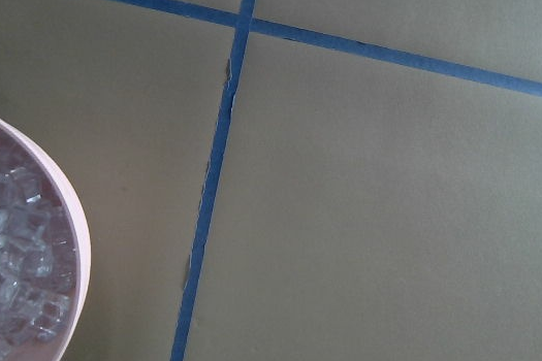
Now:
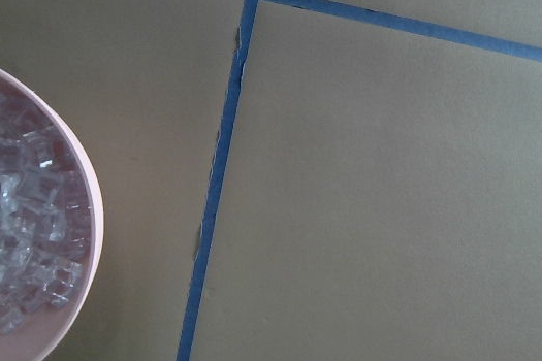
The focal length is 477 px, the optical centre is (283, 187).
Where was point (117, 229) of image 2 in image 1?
[106, 259]
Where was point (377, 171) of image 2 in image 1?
[367, 203]
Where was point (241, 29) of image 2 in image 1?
[231, 61]
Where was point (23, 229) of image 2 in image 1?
[10, 264]
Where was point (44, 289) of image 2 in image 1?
[32, 323]
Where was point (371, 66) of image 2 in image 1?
[361, 98]
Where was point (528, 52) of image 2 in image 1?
[518, 84]
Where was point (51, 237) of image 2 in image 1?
[38, 272]
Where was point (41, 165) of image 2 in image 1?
[29, 200]
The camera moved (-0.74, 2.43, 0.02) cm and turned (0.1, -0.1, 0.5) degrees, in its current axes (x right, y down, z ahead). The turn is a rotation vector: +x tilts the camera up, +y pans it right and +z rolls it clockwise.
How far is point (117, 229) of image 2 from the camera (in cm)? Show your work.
Match in image 1: (106, 259)
Lens distortion: small
With the camera's turn undone = (106, 259) rotated by (-0.1, 0.1, -0.5) degrees = (108, 261)
Disparity in y = 261 - 229 = 32 px
Pixels from centre = 261 - 187 = 74 px
Depth = (focal length * move down - pixels from centre * move ahead) / disparity = (477 * 2.43 - 74 * 0.02) / 32 = (1159.11 - 1.48) / 32 = 1157.63 / 32 = 36.2 cm
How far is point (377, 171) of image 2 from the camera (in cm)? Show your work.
Match in image 1: (367, 203)
Lens distortion: small
With the camera's turn undone = (367, 203) rotated by (-0.1, 0.1, -0.5) degrees = (368, 203)
Disparity in y = 203 - 171 = 32 px
Pixels from centre = 203 - 187 = 16 px
Depth = (focal length * move down - pixels from centre * move ahead) / disparity = (477 * 2.43 - 16 * 0.02) / 32 = (1159.11 - 0.32) / 32 = 1158.79 / 32 = 36.2 cm
